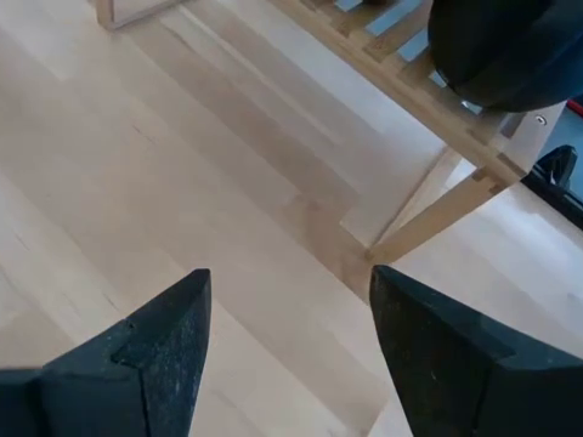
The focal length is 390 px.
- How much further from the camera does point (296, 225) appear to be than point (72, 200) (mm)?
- 62 millimetres
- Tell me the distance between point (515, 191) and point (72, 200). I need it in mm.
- 492 millimetres
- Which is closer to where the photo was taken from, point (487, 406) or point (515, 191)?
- Point (487, 406)
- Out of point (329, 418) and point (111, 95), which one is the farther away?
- Point (111, 95)
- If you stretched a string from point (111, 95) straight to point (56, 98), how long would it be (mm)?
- 49 millimetres
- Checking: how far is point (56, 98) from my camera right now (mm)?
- 347 millimetres
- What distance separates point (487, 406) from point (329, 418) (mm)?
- 261 millimetres
